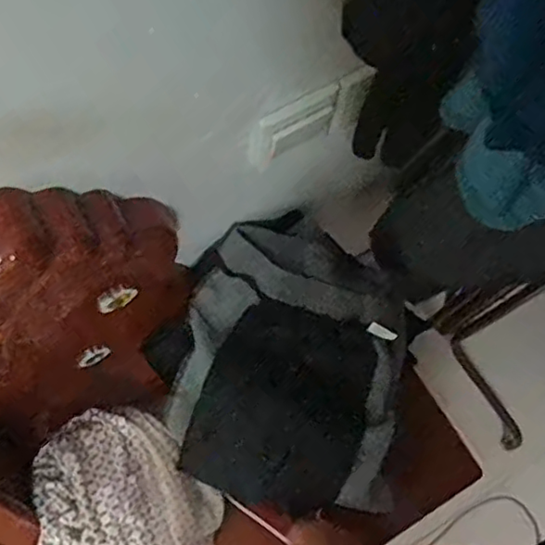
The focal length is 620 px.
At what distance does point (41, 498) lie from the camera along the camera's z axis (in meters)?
0.67

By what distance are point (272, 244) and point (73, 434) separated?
319mm

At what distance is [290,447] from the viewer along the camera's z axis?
0.70 metres

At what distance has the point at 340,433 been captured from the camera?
2.305 feet

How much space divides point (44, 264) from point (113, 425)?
0.31 meters

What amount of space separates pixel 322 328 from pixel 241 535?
0.858 ft

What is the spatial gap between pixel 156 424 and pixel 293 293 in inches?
8.73

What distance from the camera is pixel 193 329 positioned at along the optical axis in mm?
711

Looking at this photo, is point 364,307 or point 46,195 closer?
point 46,195

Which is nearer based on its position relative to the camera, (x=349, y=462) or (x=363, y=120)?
(x=363, y=120)

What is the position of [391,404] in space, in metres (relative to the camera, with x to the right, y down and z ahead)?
(0.137, 0.152, 0.712)

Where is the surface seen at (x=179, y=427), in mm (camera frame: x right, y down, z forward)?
(-107, 178, 705)

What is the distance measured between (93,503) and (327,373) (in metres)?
0.29

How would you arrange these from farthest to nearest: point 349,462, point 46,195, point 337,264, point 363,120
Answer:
1. point 337,264
2. point 349,462
3. point 363,120
4. point 46,195

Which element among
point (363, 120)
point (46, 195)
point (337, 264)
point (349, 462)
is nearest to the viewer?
point (46, 195)

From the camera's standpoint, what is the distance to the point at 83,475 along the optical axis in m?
0.67

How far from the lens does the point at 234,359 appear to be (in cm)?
70.9

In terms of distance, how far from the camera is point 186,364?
0.71 metres

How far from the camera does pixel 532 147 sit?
0.46m

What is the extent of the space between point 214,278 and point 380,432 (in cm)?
26.0

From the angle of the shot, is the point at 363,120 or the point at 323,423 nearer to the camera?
the point at 363,120

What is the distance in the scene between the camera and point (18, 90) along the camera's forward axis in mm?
696

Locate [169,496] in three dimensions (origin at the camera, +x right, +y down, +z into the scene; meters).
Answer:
(-0.115, 0.249, 0.682)
